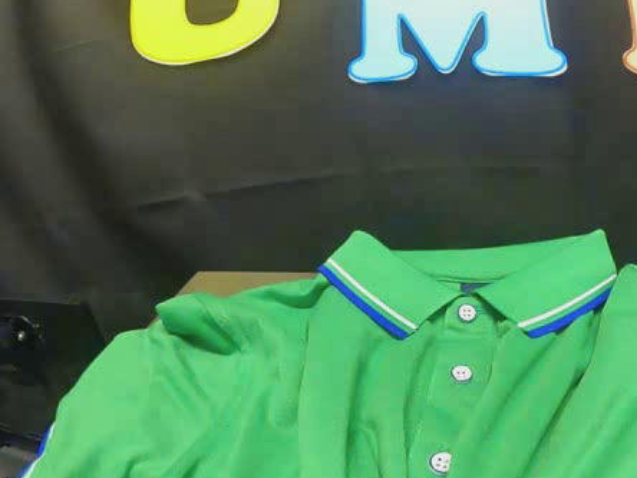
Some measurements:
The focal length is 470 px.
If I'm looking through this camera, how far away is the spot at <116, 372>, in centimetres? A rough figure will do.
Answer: 22 cm
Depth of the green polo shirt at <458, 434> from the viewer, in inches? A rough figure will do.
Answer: 6 in
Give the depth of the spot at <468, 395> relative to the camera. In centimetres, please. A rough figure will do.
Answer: 18 cm
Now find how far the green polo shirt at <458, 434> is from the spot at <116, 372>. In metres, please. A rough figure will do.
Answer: 0.17 m
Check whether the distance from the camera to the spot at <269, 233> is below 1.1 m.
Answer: yes
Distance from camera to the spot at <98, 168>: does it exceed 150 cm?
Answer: no
